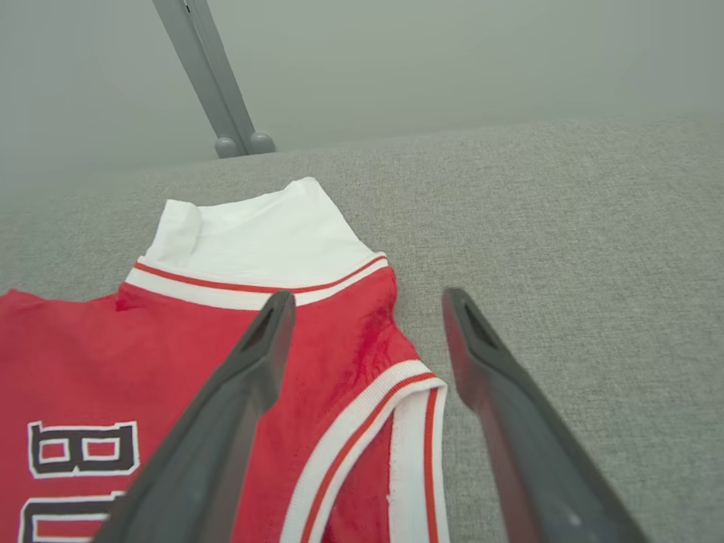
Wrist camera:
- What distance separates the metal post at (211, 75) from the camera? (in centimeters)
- The depth is 57.2 cm.
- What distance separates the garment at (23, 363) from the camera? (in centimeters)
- The depth is 20.6 cm.
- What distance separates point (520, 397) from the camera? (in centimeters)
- The depth is 7.2 cm.
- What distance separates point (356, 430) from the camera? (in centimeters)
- The depth is 15.9 cm.
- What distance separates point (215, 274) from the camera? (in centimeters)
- The depth is 22.4 cm.
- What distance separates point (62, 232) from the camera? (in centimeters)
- The depth is 30.1 cm.
